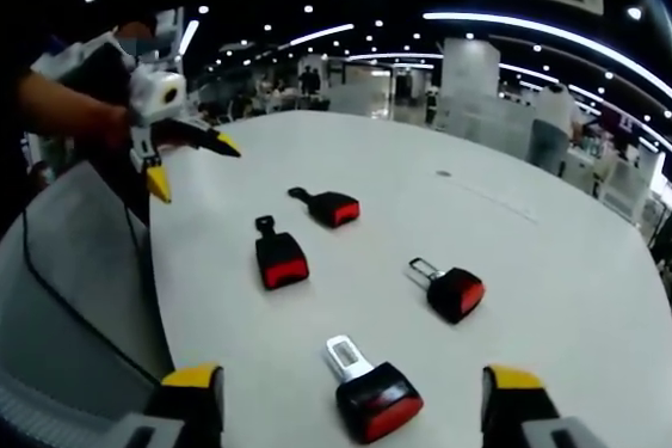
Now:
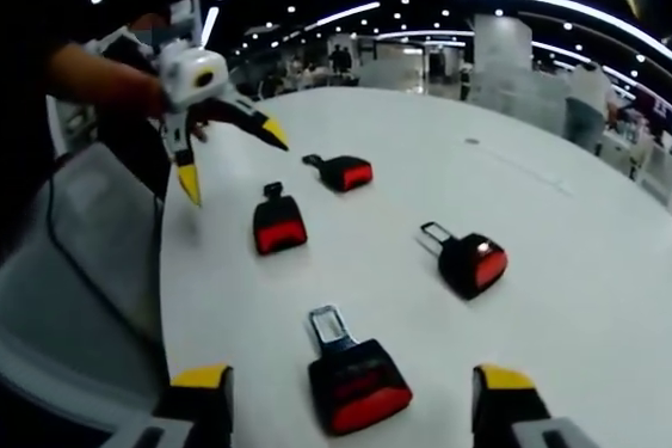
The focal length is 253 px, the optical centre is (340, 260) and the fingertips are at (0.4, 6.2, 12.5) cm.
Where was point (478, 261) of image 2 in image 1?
[462, 291]
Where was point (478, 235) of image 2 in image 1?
[458, 269]
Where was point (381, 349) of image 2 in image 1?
[394, 369]
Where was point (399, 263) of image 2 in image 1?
[393, 295]
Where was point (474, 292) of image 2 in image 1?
[459, 317]
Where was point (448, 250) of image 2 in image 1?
[435, 283]
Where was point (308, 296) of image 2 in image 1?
[318, 327]
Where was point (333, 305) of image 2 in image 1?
[345, 334]
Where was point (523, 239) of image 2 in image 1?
[498, 267]
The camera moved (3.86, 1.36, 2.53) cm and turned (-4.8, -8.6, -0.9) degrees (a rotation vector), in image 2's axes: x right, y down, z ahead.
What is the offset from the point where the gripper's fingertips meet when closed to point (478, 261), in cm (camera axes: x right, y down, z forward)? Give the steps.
Match in image 1: (462, 291)
Lens distortion: large, but it mostly cancels out here
With the camera's turn undone = (462, 291) rotated by (4.8, 8.6, 0.9) degrees = (511, 274)
Disparity in x = 511 − 478 = 33 px
Pixels from centre = 511 − 340 = 171 px
Depth = (focal length × move right − pixels from centre × move ahead) / disparity = (253 × 3.86 − 171 × 2.53) / 33 = (976.58 − 432.63) / 33 = 543.95 / 33 = 16.5 cm
Right of the camera ≈ 10.0 cm
Down from the camera ≈ 0.1 cm
Offset = (right, down, depth) − fingertips = (10.0, 0.1, 16.5) − (0.4, 6.2, 12.5) = (9.6, -6.1, 4.0) cm
Is that point where the fingertips would close? no
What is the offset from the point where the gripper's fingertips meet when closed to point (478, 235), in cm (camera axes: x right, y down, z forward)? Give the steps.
Match in image 1: (458, 269)
Lens distortion: too large to triangulate
Depth ≈ 19.5 cm
Right of the camera ≈ 11.9 cm
Down from the camera ≈ -2.1 cm
Offset = (right, down, depth) − fingertips = (11.9, -2.1, 19.5) − (0.4, 6.2, 12.5) = (11.5, -8.3, 7.0) cm
Is that point where the fingertips would close? no
